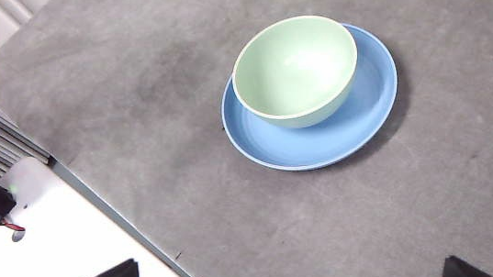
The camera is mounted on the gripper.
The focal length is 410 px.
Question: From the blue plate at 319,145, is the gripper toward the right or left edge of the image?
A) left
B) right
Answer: A)

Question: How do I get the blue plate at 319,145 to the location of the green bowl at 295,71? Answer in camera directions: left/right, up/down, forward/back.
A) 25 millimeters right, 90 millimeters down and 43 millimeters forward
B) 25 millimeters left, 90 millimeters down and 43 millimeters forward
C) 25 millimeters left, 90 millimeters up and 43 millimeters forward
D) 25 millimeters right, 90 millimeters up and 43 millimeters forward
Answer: C)

